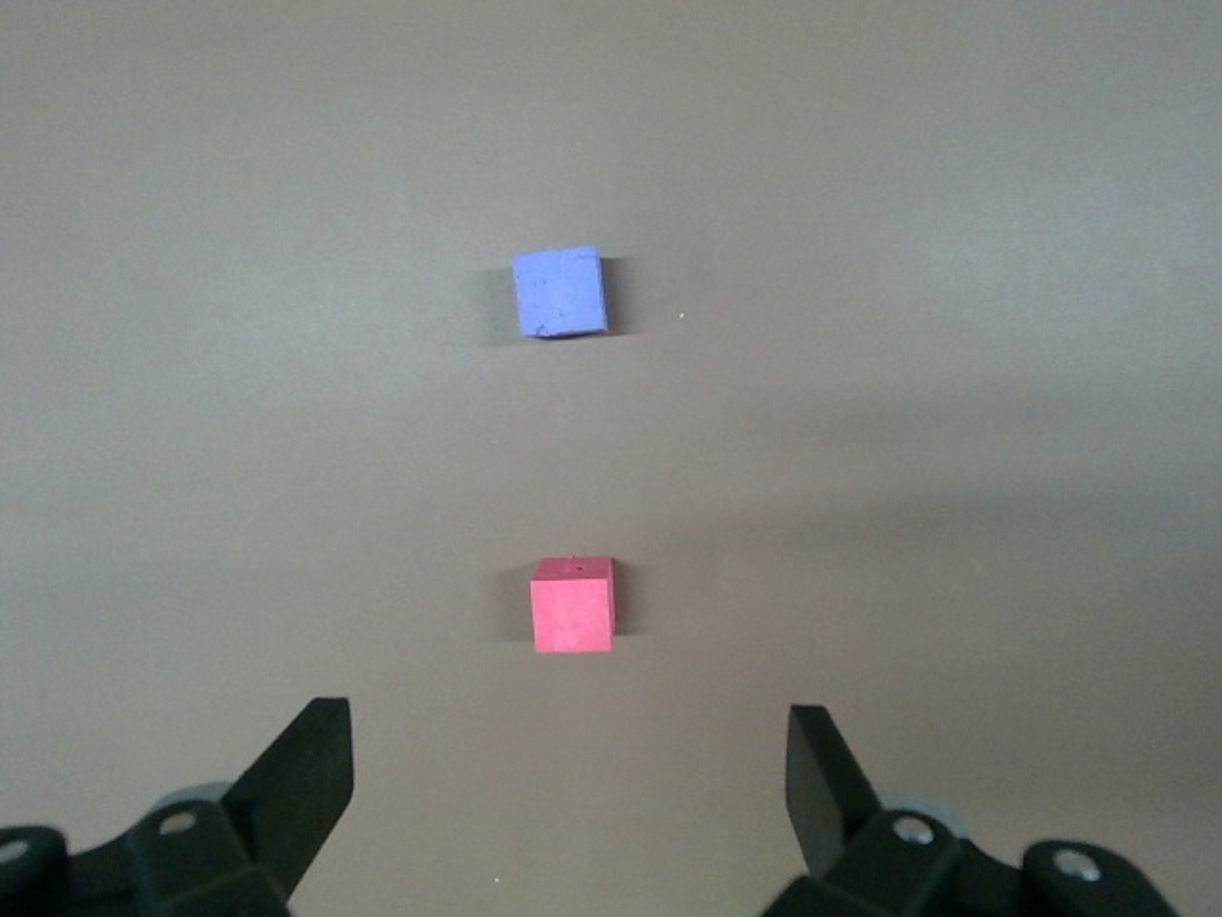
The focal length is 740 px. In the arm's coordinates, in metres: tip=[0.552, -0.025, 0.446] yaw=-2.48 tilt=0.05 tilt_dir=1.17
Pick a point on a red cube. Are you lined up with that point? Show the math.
Red cube: pixel (573, 604)
Where the gripper would land: (628, 481)
Offset right in the picture ~ -0.042 m
Offset up in the picture ~ -0.089 m
Picture right, in the arm's axes = (cos(yaw), sin(yaw)) = (cos(-2.48), sin(-2.48)) = (-0.789, -0.614)
Picture up, in the arm's axes = (-sin(yaw), cos(yaw)) = (0.614, -0.789)
Move = offset right * picture right + offset up * picture up = -0.042 * (-0.789, -0.614) + (-0.089) * (0.614, -0.789) = (-0.022, 0.096) m
New position = tip + move = (0.552, -0.025) + (-0.022, 0.096) = (0.530, 0.071) m
Distance to move = sqrt((-0.022)**2 + 0.096**2) = 0.098 m
Lined up (within 0.02 m)? 0.098 >= 0.02, so no
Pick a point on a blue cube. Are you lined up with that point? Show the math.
Blue cube: pixel (562, 295)
Where the gripper would land: (628, 481)
Offset right in the picture ~ -0.042 m
Offset up in the picture ~ 0.144 m
Picture right, in the arm's axes = (cos(yaw), sin(yaw)) = (cos(-2.48), sin(-2.48)) = (-0.789, -0.614)
Picture up, in the arm's axes = (-sin(yaw), cos(yaw)) = (0.614, -0.789)
Move = offset right * picture right + offset up * picture up = -0.042 * (-0.789, -0.614) + 0.144 * (0.614, -0.789) = (0.122, -0.088) m
New position = tip + move = (0.552, -0.025) + (0.122, -0.088) = (0.674, -0.113) m
Distance to move = sqrt(0.122**2 + (-0.088)**2) = 0.150 m
Lined up (within 0.02 m)? 0.150 >= 0.02, so no
